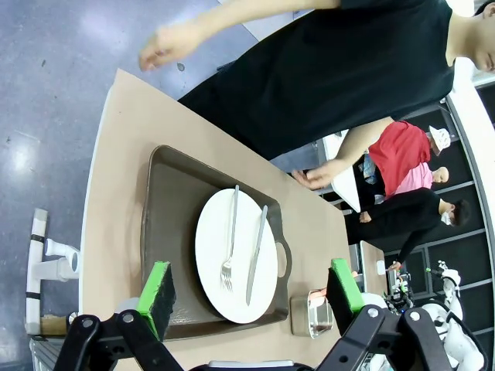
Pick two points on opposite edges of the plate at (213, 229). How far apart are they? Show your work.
True size: about 25.3 cm
Edge pixels: (229, 188), (242, 323)
Size in pixels = sqrt((242 - 229)^2 + (323 - 188)^2) = 136 px
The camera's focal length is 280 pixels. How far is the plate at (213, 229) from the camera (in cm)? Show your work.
Depth = focal length * true size / size in pixels = 280 * 25.3 / 136 = 52.1 cm
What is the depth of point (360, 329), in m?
0.085
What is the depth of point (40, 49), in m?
1.001
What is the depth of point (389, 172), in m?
1.961
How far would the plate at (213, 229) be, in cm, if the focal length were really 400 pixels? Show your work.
Depth = focal length * true size / size in pixels = 400 * 25.3 / 136 = 74.4 cm
